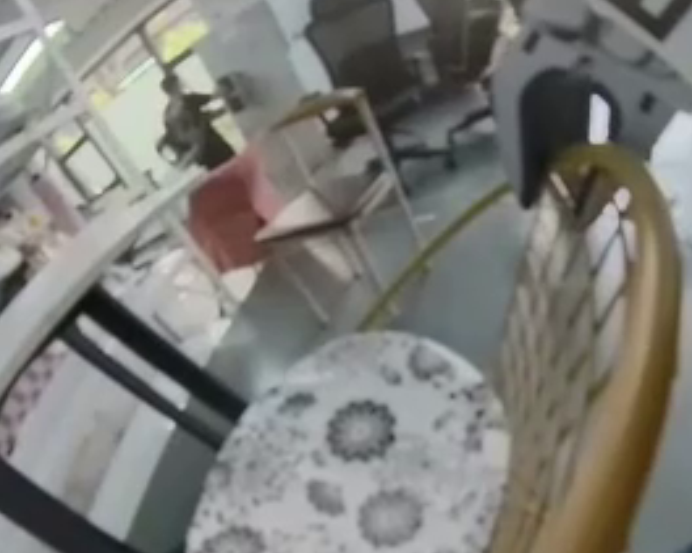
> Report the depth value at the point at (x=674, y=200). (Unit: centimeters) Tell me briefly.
The depth at the point at (x=674, y=200) is 128.9 cm.
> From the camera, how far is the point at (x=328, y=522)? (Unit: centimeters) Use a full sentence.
The point at (x=328, y=522) has a depth from the camera of 34.8 cm.
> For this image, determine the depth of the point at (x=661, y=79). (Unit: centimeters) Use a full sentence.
Relative to the camera, the point at (x=661, y=79) sits at a depth of 15.1 cm.
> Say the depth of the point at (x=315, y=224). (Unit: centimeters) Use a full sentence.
From where the picture was taken, the point at (x=315, y=224) is about 122.0 cm away.
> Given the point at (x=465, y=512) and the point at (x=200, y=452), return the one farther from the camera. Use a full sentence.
Of the pair the point at (x=465, y=512) and the point at (x=200, y=452), the one farther out is the point at (x=200, y=452).
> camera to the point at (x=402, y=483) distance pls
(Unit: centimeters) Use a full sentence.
The camera is separated from the point at (x=402, y=483) by 34.3 cm.
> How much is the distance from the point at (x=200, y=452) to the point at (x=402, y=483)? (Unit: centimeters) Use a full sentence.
The real-world distance between the point at (x=200, y=452) and the point at (x=402, y=483) is approximately 106.9 cm.
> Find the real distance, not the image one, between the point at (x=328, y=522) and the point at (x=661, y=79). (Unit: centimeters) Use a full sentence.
A straight line from the point at (x=328, y=522) to the point at (x=661, y=79) would be 43.0 cm long.
